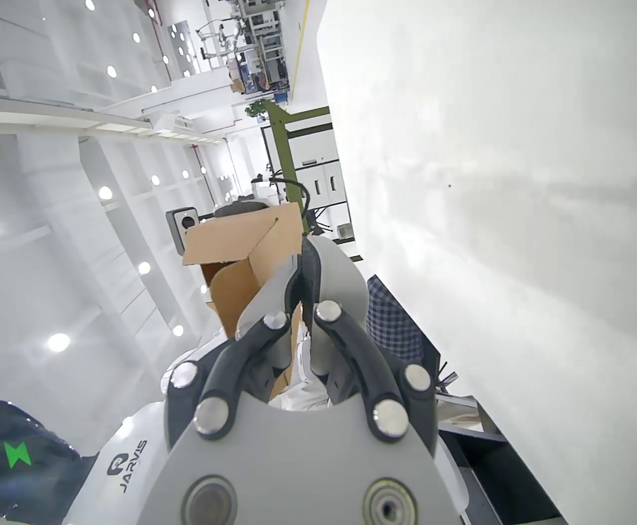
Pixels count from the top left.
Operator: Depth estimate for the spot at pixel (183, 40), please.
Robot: Around 4.73 m.
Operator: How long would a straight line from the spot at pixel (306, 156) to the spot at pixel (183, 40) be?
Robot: Around 5.95 m.
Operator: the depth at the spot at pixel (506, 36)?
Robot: Around 0.14 m.
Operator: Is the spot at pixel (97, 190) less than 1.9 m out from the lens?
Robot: No.
